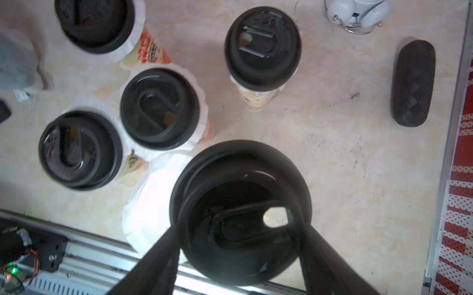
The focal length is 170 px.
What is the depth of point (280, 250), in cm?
9.3
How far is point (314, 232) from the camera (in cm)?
8.5
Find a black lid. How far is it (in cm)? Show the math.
Position in the image: (263, 46)
Edges: (225, 56), (300, 41)
Apparent size = sqrt((300 - 225)**2 + (56 - 41)**2) = 76 px
True size ~ 8.5 cm
Depth = focal length * true size / apparent size = 170 * 8.5 / 76 = 19.0 cm
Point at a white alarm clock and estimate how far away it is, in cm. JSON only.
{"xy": [358, 15], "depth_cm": 33.7}
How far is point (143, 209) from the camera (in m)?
0.19
